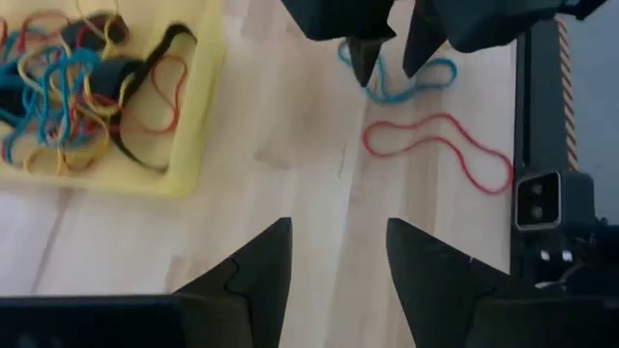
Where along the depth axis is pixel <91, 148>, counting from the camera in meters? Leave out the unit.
0.273
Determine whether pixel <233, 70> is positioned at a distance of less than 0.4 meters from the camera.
Yes
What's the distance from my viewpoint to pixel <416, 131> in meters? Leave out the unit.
0.289
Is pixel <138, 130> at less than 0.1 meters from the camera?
No
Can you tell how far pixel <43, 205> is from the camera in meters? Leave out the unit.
0.261
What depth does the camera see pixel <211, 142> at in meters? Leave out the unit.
0.280
